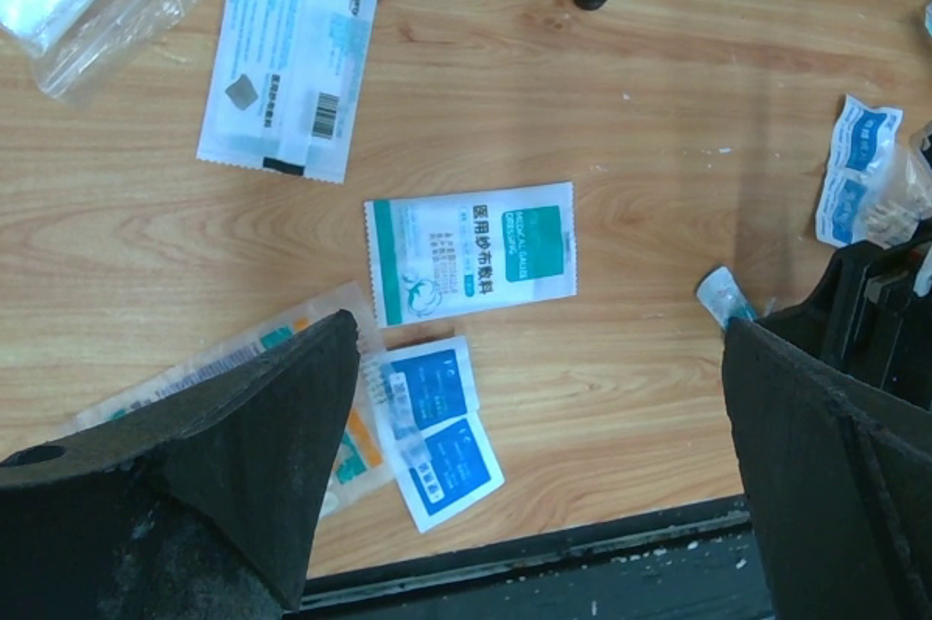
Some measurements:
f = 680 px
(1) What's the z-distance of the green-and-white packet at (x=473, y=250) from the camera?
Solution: About 32.7 centimetres.
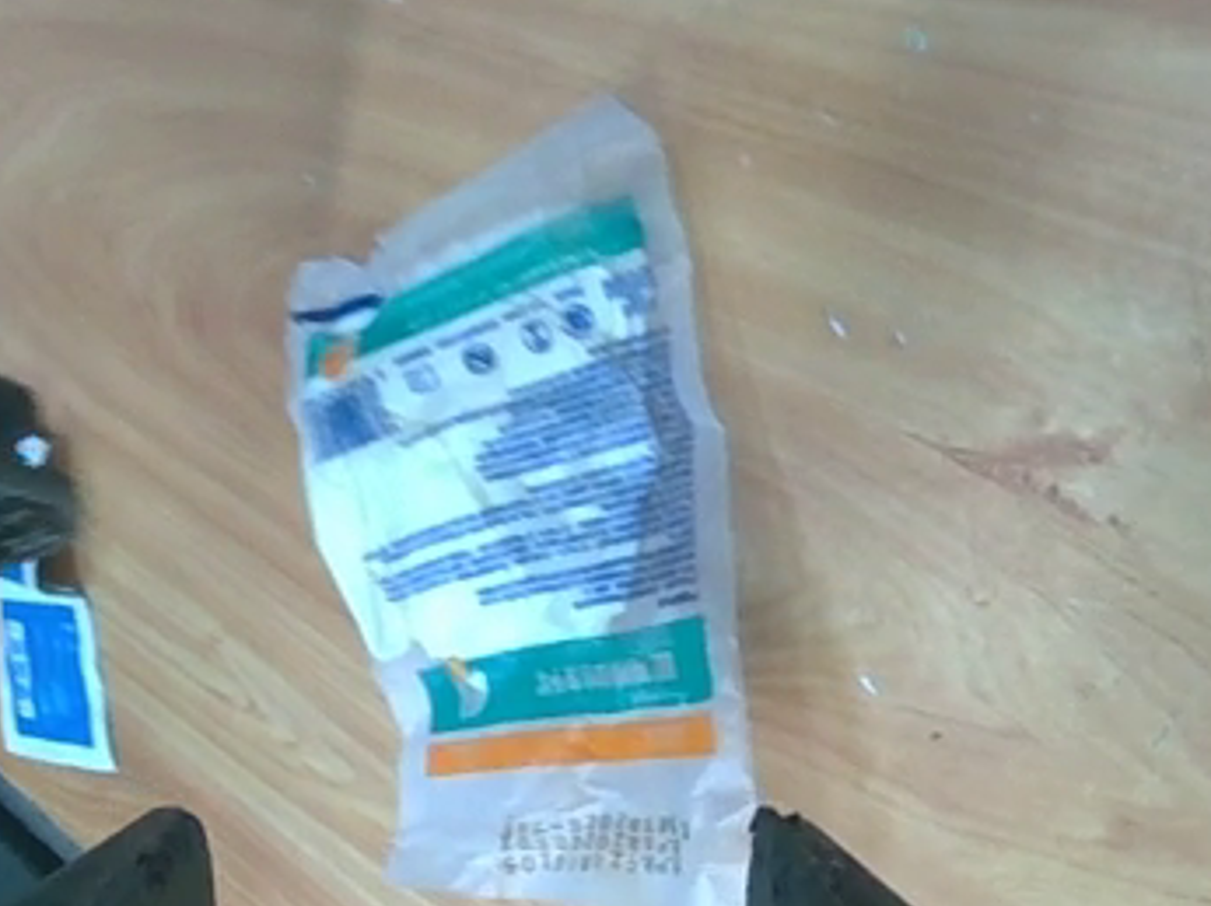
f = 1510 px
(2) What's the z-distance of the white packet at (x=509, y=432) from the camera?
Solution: About 25.6 centimetres.
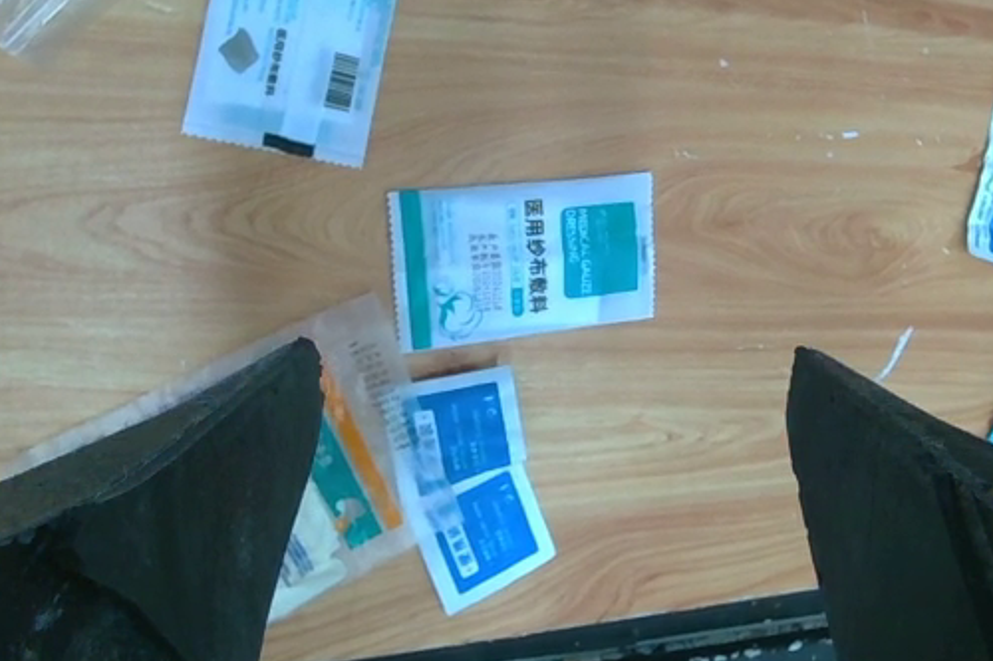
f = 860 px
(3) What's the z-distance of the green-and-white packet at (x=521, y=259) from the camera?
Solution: About 32.7 centimetres.
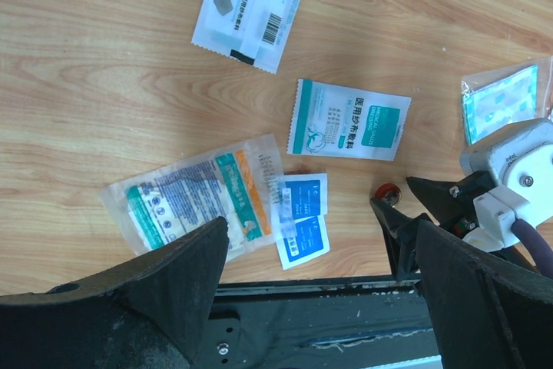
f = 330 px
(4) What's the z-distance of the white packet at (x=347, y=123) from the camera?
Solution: About 27.8 centimetres.
